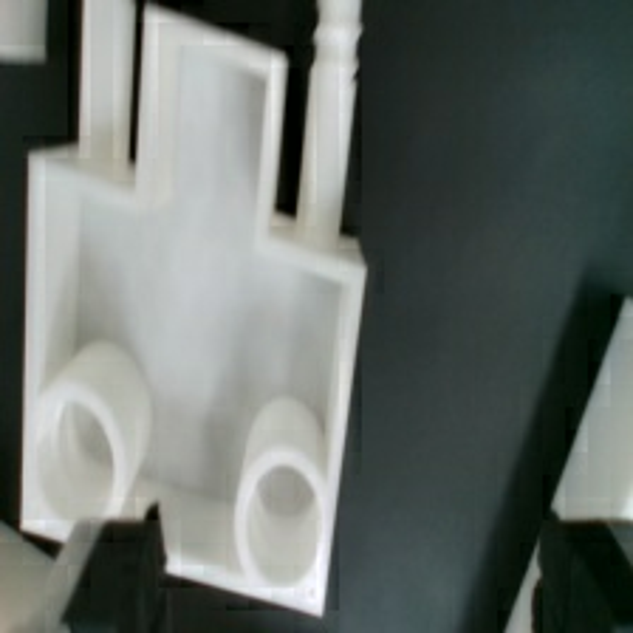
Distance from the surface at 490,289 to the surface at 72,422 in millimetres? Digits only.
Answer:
161
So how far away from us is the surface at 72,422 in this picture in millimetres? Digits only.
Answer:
169
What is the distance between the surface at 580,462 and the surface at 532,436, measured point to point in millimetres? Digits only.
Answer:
18
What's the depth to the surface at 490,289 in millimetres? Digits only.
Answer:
171
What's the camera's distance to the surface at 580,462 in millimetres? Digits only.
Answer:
175
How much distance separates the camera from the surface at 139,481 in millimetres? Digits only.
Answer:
175
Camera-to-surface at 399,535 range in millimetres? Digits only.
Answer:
185
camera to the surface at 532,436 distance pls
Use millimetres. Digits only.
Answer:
180
